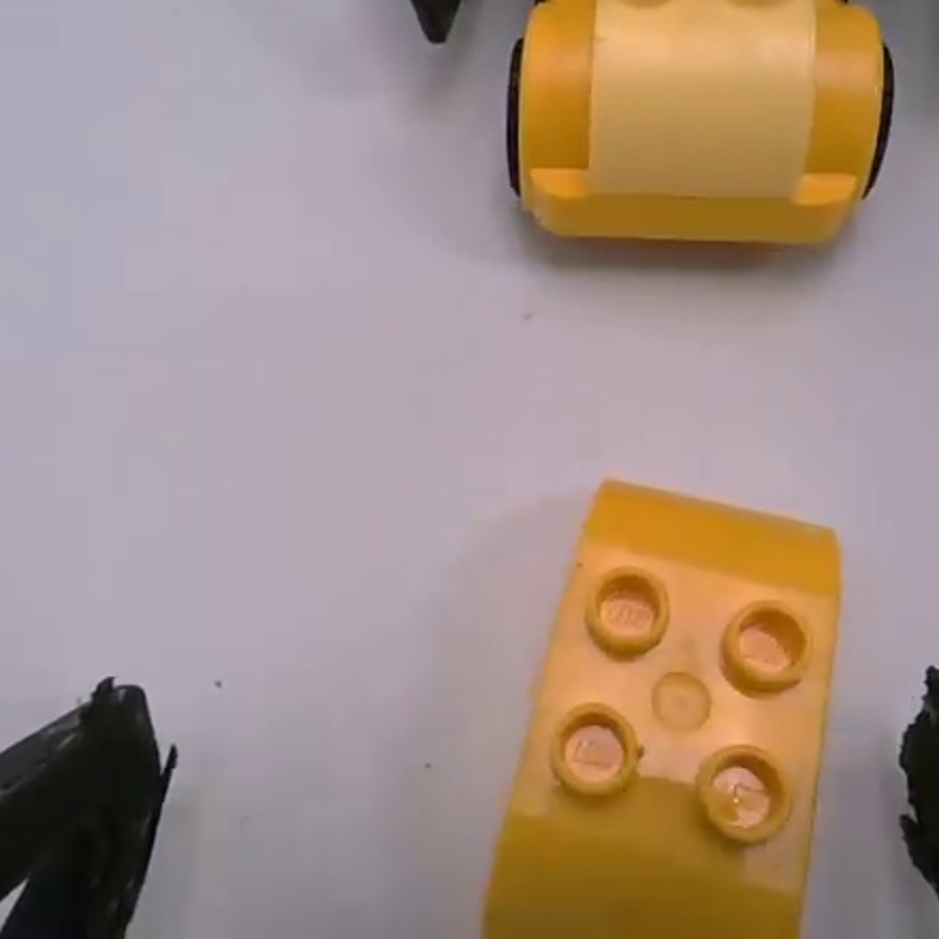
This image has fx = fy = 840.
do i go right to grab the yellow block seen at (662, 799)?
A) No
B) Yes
B
